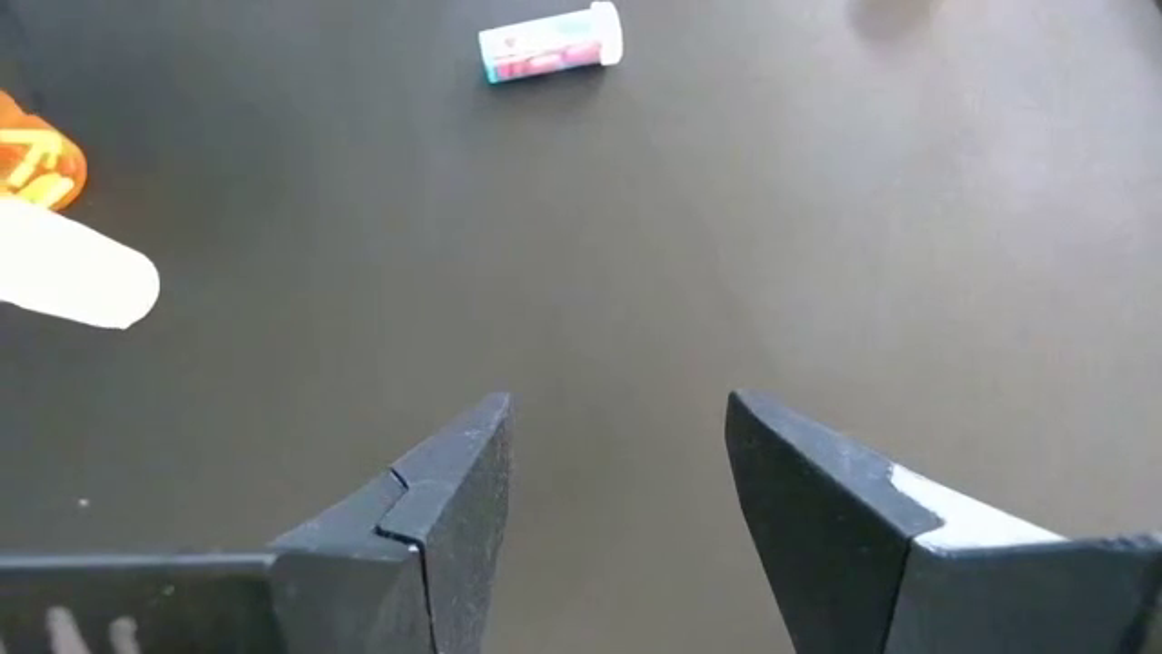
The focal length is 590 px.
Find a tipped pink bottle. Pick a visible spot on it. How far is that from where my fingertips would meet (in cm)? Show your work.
Where the fingertips would meet: at (634, 425), depth ≈ 10.9 cm
Tipped pink bottle: at (551, 44), depth ≈ 26.5 cm
Forward = object depth - fingertip depth = 26.5 - 10.9 = 15.6 cm
Right of the fingertips ≈ -2.2 cm
Down from the fingertips ≈ -14.5 cm
Total distance = sqrt(forward^2 + right^2 + down^2) = sqrt(15.6^2 + (-2.2)^2 + (-14.5)^2) = 21.4 cm
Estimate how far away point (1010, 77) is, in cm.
31.5
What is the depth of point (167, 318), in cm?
24.1
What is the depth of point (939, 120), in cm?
30.4
